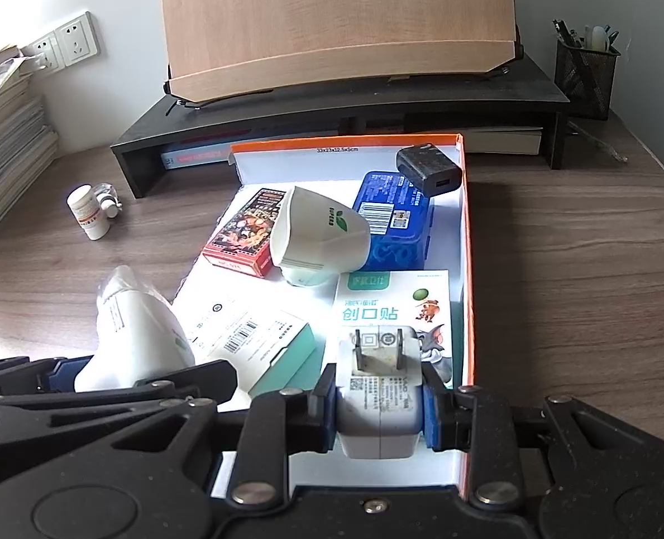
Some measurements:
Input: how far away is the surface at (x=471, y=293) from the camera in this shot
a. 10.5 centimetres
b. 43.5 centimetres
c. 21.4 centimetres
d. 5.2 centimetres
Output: c
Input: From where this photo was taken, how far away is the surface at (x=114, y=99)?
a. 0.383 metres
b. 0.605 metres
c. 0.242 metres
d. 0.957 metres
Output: b
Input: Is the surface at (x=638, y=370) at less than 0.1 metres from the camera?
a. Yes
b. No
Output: b
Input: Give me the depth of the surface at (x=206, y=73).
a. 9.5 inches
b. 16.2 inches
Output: b
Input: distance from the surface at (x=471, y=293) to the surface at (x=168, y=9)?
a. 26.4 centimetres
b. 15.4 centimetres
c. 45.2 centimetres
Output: c
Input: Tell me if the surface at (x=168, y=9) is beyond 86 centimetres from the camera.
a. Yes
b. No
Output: b
